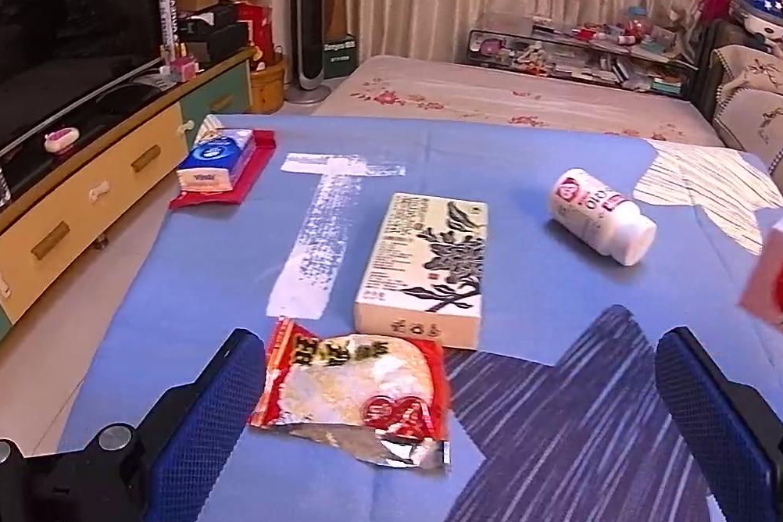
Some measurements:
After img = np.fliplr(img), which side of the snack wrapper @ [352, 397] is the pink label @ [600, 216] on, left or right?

Left

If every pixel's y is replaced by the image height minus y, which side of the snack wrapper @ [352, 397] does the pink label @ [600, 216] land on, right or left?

Right

